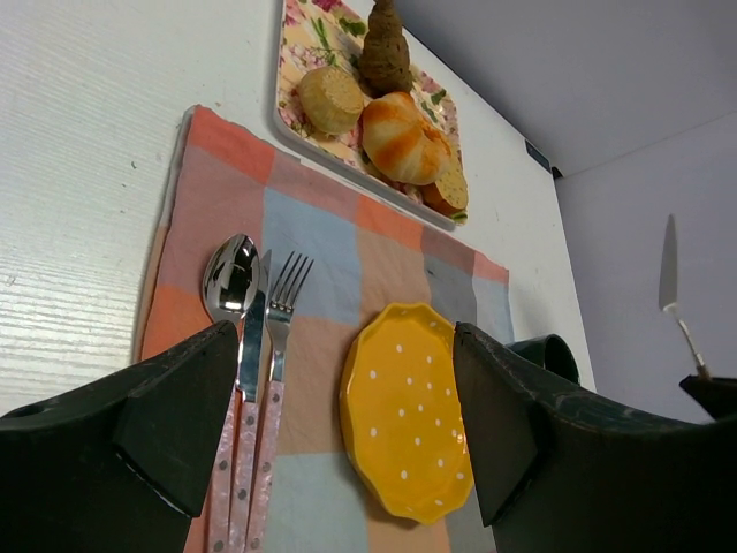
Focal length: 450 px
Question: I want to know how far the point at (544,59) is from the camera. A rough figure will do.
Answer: It's 0.72 m away.

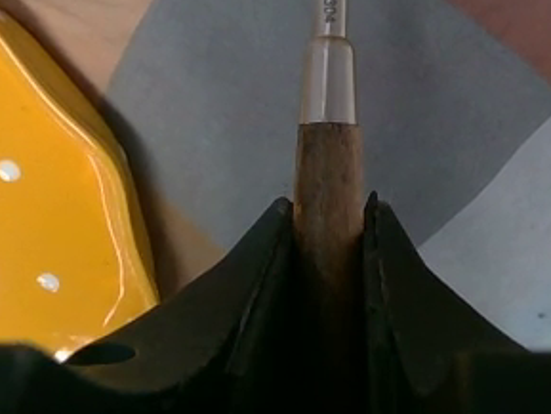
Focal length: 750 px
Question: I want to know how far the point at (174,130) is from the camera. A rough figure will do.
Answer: It's 0.22 m away.

